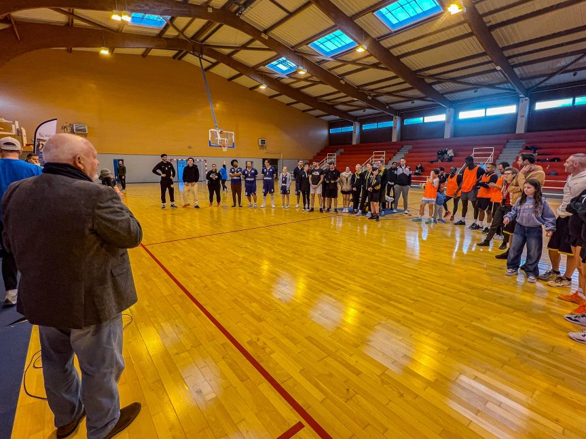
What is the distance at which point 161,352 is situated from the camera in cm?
225

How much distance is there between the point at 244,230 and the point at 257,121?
18.5 meters

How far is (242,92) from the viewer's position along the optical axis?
70.2 feet

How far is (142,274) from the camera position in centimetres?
377

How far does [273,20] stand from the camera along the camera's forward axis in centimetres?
1180

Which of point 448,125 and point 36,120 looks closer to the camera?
point 36,120

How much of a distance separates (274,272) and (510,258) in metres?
3.27

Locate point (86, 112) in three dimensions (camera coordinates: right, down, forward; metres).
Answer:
(-11.95, -6.29, 16.08)

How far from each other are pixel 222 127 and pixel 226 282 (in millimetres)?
19380

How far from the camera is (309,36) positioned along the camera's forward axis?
40.9 feet

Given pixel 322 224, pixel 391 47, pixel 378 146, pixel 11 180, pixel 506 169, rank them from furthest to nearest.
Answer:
pixel 378 146 → pixel 391 47 → pixel 322 224 → pixel 506 169 → pixel 11 180

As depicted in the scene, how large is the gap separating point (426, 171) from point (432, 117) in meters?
6.13

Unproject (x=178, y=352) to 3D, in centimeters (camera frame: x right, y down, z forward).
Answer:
(-90, 105, 224)

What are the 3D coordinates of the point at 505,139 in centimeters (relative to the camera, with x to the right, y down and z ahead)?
(1316, -498, 1591)

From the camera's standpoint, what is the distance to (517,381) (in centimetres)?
184

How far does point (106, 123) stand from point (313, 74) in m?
12.8

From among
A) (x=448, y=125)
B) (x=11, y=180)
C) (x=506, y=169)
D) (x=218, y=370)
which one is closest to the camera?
(x=218, y=370)

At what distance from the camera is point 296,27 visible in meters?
11.9

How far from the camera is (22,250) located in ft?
4.08

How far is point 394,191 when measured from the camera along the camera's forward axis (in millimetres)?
8560

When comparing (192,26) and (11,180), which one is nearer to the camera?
(11,180)

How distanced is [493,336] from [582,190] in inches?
80.7

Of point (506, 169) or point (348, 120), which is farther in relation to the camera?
point (348, 120)
